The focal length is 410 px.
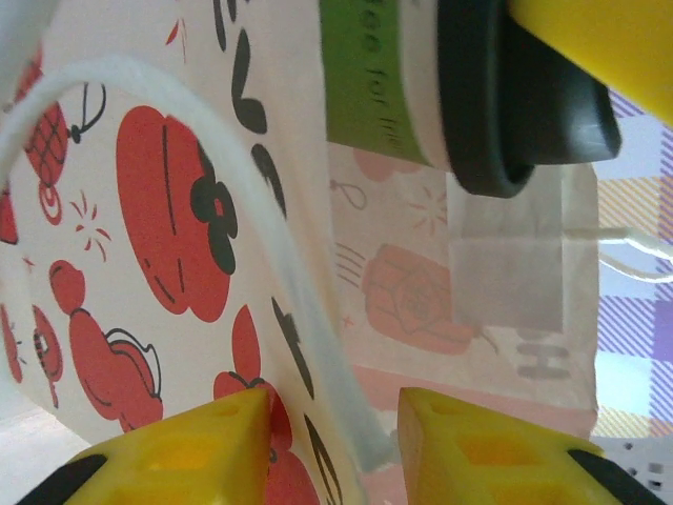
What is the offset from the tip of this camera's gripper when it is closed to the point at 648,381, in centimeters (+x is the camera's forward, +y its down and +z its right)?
(48.6, 14.5, 45.0)

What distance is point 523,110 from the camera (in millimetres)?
69

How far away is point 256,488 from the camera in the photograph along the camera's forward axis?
76 millimetres

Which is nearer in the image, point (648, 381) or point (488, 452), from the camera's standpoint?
point (488, 452)

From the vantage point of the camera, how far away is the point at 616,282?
0.610m

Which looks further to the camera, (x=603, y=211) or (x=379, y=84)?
(x=603, y=211)

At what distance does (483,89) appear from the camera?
0.212ft

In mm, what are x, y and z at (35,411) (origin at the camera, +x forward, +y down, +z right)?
(238, 92, -172)

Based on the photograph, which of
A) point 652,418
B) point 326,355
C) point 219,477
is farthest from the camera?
point 652,418

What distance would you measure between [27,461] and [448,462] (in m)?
0.282

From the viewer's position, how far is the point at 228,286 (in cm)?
10.3

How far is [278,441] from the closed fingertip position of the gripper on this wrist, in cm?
1.7

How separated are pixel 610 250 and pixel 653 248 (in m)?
0.051

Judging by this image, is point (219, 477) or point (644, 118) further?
point (644, 118)

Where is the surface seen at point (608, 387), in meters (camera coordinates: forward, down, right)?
(0.611, 0.200, 0.415)

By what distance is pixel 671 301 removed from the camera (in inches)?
22.30

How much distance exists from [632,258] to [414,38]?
2.234 feet

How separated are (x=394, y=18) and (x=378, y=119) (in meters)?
0.019

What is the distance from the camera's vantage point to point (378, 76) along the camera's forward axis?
7.5 cm

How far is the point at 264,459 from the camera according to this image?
84mm

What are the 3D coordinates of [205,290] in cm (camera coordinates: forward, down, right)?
(10.9, 1.0, -3.3)

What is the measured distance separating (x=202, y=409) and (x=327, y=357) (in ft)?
0.085

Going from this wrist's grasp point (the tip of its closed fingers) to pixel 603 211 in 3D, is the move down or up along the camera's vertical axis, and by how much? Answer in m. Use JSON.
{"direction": "up", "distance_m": 0.099}

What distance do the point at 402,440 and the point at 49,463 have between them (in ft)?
0.857

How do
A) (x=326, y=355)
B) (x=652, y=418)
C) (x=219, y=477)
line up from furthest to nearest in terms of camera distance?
1. (x=652, y=418)
2. (x=326, y=355)
3. (x=219, y=477)

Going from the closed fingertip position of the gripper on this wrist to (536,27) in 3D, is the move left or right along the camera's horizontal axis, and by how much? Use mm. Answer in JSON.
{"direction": "right", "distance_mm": 28}

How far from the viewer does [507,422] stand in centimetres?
7.2
